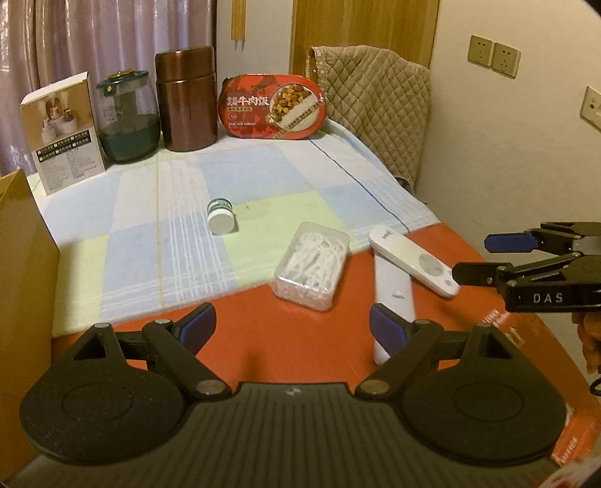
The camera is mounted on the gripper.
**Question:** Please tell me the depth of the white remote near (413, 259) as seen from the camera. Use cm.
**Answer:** 27.9 centimetres

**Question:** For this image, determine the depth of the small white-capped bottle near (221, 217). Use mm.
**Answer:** 310 millimetres

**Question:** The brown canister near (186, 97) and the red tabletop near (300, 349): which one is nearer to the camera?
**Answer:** the red tabletop

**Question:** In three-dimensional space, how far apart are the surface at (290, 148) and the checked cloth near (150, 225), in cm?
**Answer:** 29.2 centimetres

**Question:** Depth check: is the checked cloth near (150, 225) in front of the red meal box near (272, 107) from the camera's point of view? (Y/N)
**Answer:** Y

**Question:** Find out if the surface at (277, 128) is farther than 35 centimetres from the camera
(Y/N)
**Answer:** Y

